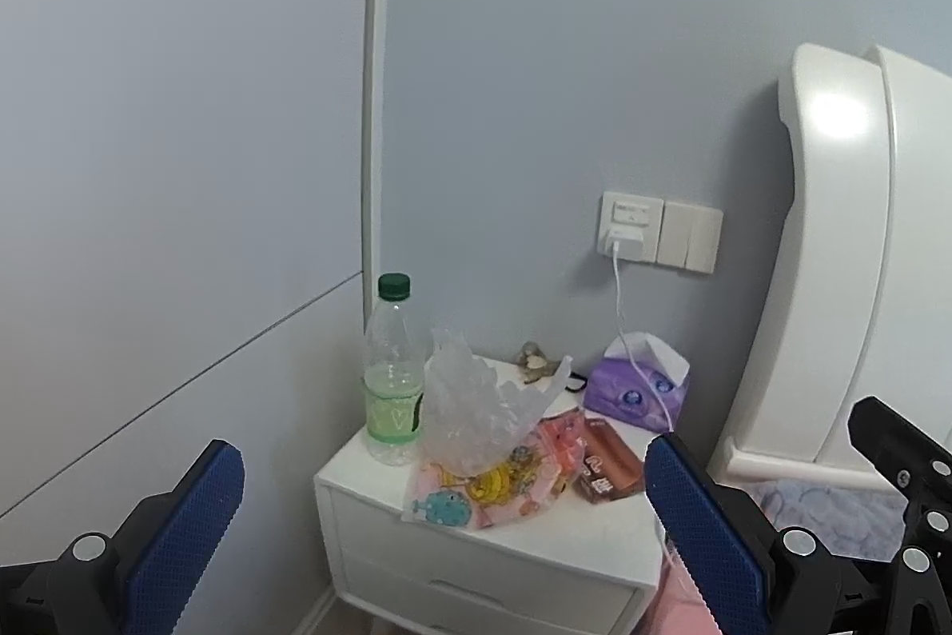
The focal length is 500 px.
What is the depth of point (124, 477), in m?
0.399
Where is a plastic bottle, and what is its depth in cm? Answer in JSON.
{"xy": [396, 352], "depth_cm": 48.9}
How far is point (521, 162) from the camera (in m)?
0.640
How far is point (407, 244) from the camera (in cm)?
75.2
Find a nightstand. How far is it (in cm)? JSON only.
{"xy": [528, 569], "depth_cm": 44.8}
